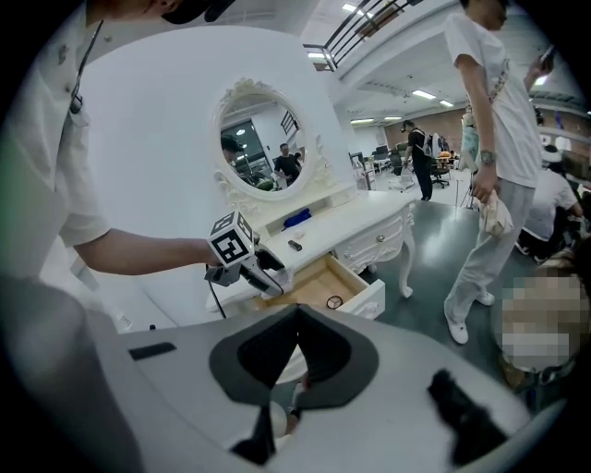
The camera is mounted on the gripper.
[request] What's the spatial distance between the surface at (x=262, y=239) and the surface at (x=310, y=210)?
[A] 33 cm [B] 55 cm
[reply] A
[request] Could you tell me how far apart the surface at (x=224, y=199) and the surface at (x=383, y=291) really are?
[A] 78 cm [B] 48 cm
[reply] A
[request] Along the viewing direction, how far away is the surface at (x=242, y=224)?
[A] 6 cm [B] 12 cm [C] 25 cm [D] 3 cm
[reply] C
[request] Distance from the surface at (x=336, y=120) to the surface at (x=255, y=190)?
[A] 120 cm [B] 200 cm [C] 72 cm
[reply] C
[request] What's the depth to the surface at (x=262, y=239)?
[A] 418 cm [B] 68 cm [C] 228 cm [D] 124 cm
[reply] B
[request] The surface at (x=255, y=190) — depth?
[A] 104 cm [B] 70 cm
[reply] B
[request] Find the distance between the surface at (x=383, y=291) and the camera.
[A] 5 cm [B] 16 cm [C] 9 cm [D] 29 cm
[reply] D
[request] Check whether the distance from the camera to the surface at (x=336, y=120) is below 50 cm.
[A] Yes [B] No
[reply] B
